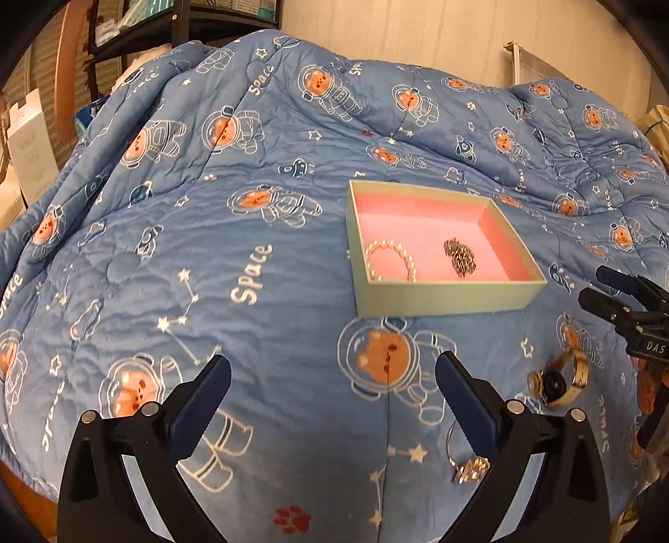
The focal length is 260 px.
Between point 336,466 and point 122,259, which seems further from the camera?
point 122,259

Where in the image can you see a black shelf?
[137,34]

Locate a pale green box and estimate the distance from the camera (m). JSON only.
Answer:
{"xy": [439, 298], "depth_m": 0.200}

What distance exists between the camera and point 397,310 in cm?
20.8

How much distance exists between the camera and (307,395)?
162 mm

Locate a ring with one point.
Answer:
(466, 463)

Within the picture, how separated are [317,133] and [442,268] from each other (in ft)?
1.078

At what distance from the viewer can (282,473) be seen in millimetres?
122

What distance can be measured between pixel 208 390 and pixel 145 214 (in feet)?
1.038

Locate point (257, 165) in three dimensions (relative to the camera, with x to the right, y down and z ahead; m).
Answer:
(-0.123, -0.186, 0.369)

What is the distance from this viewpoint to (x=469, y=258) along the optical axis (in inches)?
10.85

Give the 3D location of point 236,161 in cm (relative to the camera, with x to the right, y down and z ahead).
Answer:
(-15.3, -19.0, 35.3)

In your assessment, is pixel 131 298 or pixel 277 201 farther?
pixel 277 201

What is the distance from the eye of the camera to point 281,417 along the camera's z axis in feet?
0.487

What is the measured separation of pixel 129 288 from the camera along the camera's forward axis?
199mm

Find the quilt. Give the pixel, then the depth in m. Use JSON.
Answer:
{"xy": [251, 209], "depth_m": 0.291}

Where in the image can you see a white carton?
(29, 143)

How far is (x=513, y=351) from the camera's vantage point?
196 millimetres

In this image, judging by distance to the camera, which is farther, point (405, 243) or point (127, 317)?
point (405, 243)

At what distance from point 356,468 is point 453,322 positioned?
15.2cm

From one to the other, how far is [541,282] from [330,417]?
233mm

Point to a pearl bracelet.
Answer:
(390, 259)

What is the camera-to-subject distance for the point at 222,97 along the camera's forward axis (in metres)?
0.300
